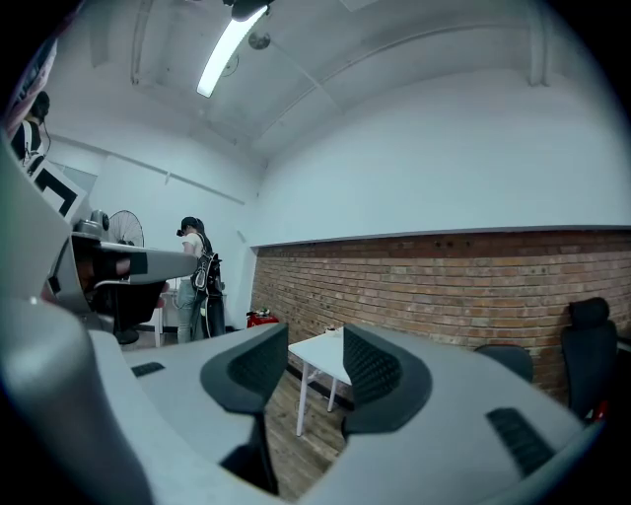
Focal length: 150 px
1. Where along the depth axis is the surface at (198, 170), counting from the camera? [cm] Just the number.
170.6
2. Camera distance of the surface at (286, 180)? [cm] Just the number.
188.1
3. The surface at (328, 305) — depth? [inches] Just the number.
48.8
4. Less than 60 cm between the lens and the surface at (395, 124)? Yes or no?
No
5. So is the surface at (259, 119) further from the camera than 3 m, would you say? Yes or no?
No
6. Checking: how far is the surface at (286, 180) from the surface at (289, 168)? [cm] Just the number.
20.4
